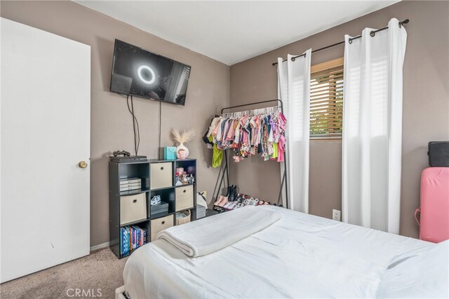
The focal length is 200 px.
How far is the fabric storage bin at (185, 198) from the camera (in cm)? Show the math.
Endpoints: (184, 186), (184, 209)
True span ≈ 30.4 cm
Span in the image = 209 - 186 = 23 px
Depth = focal length · true span / span in the image = 200 · 30.4 / 23 = 264.3 cm
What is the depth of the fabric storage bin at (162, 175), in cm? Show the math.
Endpoints: (161, 162), (161, 188)
True span ≈ 30.5 cm
Span in the image = 188 - 162 = 26 px
Depth = focal length · true span / span in the image = 200 · 30.5 / 26 = 234.6 cm
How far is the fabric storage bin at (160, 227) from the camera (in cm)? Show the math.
Endpoints: (173, 214), (150, 241)
True span ≈ 40.1 cm
Span in the image = √((173 - 150)² + (241 - 214)²) = 35 px
Depth = focal length · true span / span in the image = 200 · 40.1 / 35 = 229.1 cm
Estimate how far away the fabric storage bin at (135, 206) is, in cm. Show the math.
Endpoints: (145, 192), (120, 225)
True span ≈ 42.6 cm
Span in the image = √((145 - 120)² + (225 - 192)²) = 41 px
Depth = focal length · true span / span in the image = 200 · 42.6 / 41 = 207.8 cm
